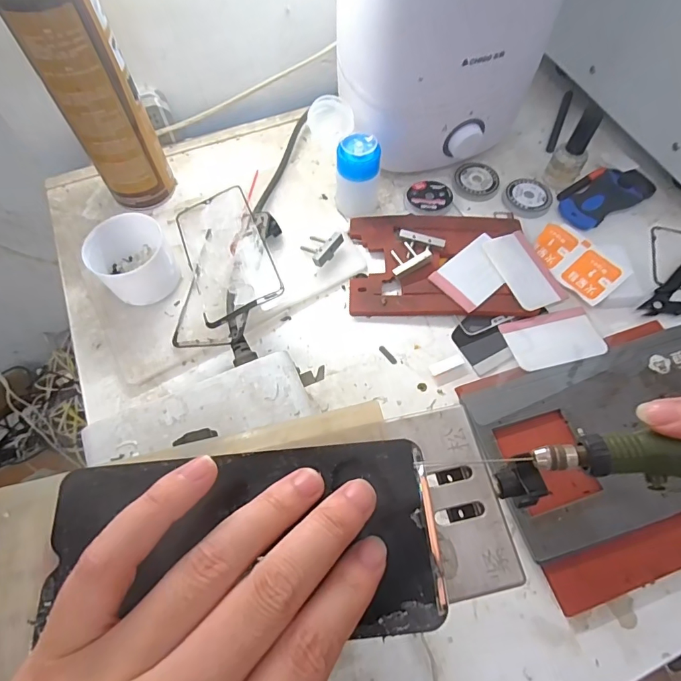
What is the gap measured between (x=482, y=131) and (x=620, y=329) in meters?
0.22

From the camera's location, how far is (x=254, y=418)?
0.27 metres

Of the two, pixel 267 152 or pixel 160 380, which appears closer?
pixel 160 380

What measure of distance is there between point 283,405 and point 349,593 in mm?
137

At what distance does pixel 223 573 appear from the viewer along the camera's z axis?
0.14m

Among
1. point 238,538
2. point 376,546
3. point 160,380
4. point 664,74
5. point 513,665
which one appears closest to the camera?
point 238,538

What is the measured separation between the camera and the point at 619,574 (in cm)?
30.1

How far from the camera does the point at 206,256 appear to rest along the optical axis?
0.40 m

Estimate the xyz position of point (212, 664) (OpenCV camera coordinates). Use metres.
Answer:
(-0.036, 0.090, 0.121)

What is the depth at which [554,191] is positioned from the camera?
457mm

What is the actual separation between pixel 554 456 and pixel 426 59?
319mm

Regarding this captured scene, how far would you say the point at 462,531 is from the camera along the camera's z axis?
6.96 inches

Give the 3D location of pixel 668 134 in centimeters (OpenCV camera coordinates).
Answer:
(32.0, -20.1, 42.5)

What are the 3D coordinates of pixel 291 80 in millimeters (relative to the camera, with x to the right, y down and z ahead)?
(-55, -296, 496)

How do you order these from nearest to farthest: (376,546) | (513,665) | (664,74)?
1. (376,546)
2. (513,665)
3. (664,74)

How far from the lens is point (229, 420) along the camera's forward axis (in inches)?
10.50

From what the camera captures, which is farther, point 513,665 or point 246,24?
point 246,24

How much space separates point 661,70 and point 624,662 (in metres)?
0.49

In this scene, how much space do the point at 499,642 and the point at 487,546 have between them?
0.17 m

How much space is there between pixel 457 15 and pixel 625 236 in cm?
26.4

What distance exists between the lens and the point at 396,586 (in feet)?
0.55

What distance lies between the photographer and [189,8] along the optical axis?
422 millimetres
